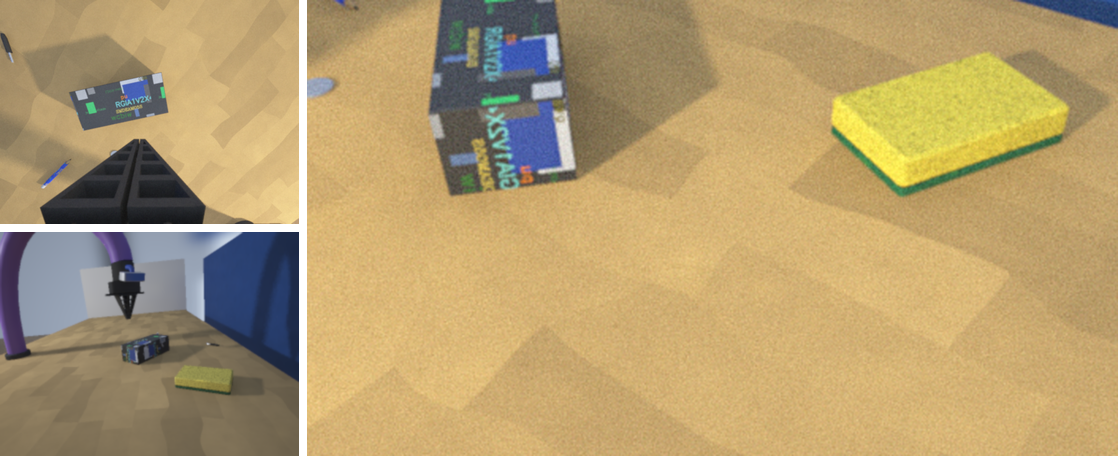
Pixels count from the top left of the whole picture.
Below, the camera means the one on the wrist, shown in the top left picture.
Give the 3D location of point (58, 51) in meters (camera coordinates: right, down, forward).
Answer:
(-0.179, -0.120, 0.209)

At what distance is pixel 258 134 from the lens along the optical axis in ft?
0.873

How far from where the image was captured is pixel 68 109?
235 mm

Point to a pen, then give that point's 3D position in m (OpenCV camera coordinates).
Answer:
(55, 174), at (-0.230, 0.153, 0.260)

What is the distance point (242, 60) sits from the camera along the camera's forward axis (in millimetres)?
226

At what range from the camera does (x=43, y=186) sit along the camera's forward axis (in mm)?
266

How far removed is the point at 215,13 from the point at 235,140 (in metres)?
0.286

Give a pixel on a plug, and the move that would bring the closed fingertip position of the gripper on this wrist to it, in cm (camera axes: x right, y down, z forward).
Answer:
(7, 46), offset (-25.5, -15.7, 7.8)

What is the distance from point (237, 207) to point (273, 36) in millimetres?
454

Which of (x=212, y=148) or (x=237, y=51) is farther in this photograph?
(x=212, y=148)

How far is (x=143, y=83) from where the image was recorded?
175 mm

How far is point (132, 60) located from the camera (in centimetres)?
21.7

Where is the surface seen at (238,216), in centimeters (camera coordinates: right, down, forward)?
(27.4, 32.2, 32.6)

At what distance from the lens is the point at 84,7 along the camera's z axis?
195mm

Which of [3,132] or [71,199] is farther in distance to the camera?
[3,132]

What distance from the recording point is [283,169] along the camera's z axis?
293mm

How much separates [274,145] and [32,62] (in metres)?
0.592

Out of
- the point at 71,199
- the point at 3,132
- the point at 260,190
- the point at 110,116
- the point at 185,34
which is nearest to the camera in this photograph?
the point at 71,199

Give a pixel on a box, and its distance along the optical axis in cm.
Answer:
(120, 101), 18.1 cm

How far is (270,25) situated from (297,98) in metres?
0.182
